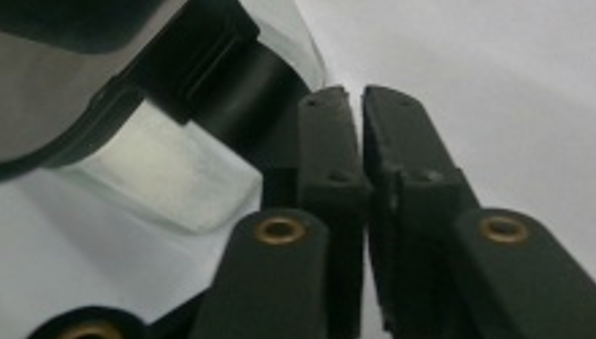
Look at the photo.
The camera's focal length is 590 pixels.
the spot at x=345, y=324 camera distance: 7.8 cm
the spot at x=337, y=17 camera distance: 18.9 cm
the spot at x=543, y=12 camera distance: 16.7 cm
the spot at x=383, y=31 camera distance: 18.2 cm
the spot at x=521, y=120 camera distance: 15.9 cm
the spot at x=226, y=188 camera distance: 18.0 cm
